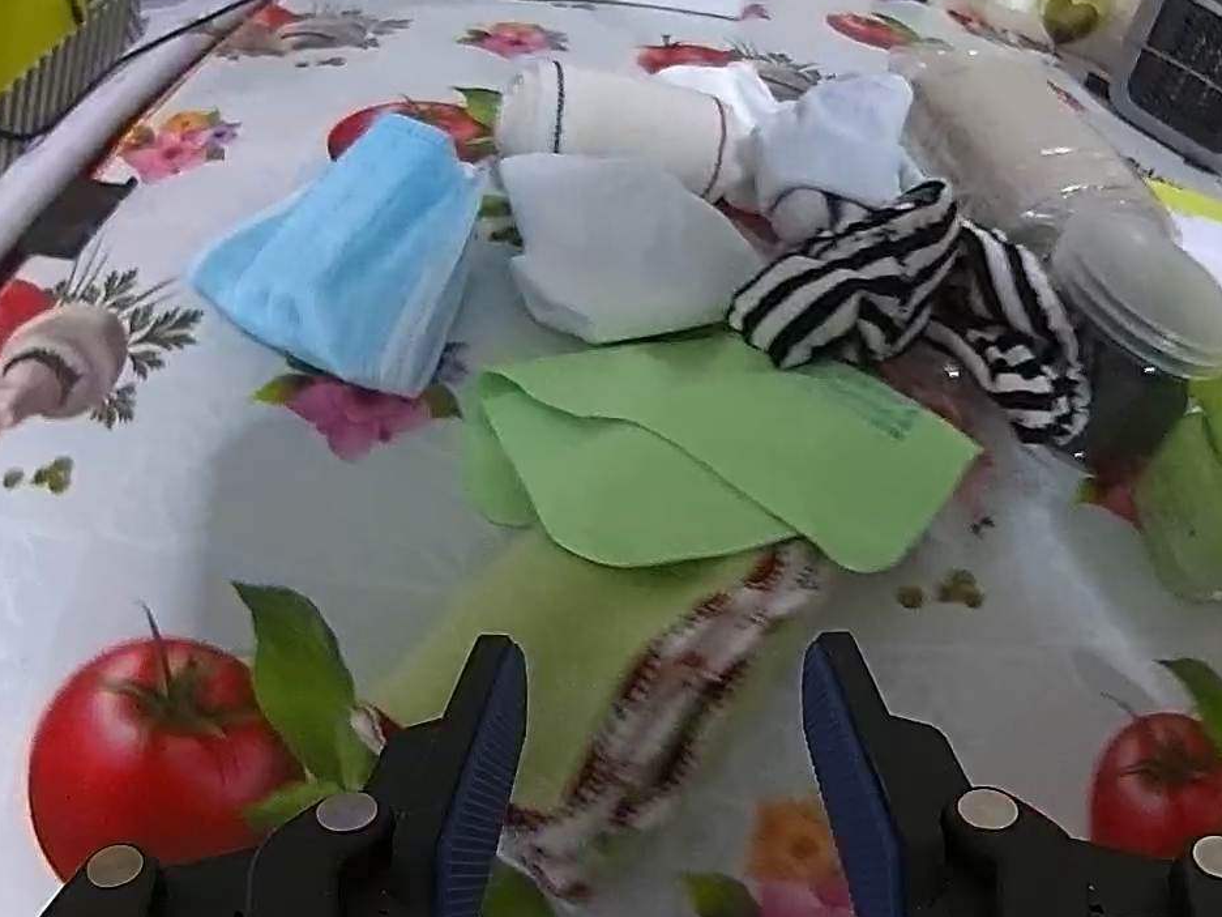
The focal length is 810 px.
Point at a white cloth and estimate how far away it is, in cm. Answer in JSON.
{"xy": [628, 254], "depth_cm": 21.7}
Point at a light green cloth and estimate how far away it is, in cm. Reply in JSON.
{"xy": [671, 448], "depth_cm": 17.3}
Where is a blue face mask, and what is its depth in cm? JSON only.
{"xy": [351, 277], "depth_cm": 20.2}
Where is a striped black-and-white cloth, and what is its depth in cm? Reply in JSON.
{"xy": [910, 271], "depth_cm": 18.5}
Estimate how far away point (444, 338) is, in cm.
21.9
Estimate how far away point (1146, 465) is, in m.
0.229
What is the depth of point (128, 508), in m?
0.174
